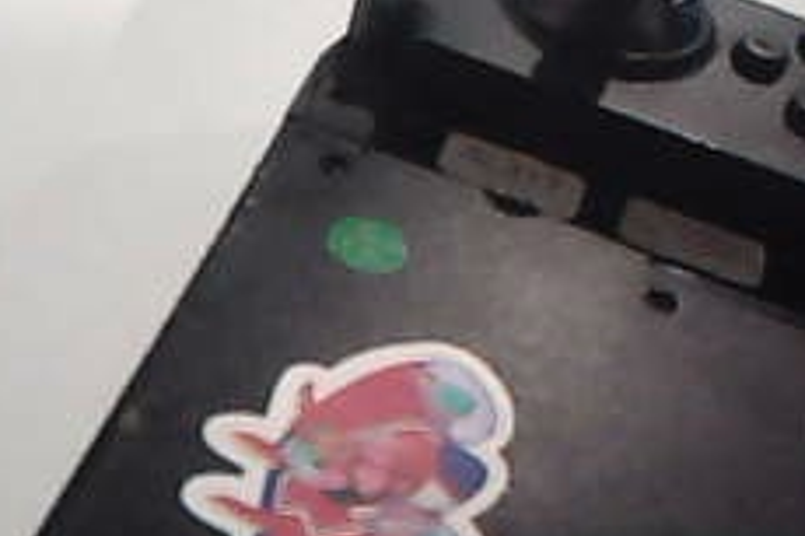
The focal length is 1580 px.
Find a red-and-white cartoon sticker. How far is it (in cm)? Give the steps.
Pixel: (372, 464)
Edges: (187, 504), (498, 496)
Apparent size = sqrt((498 - 187)^2 + (504 - 496)^2) = 311 px
Real size ≈ 3.5 cm
Depth = focal length * real size / apparent size = 1580 * 3.5 / 311 = 17.8 cm
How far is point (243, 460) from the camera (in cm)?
16.8
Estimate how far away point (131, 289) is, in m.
0.220
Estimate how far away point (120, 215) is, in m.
0.229
